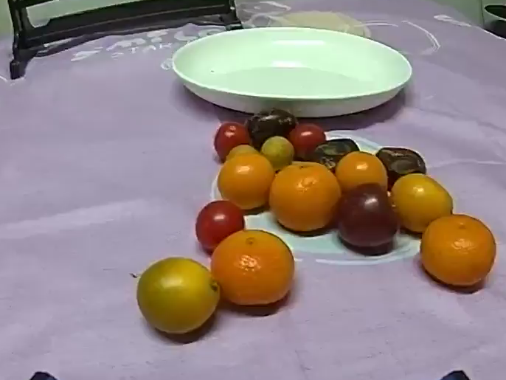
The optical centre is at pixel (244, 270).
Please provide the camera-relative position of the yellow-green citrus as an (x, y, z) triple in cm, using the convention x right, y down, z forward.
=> [-3.1, 2.2, 20.5]
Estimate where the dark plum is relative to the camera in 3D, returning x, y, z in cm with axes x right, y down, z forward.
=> [6.7, -1.6, 24.7]
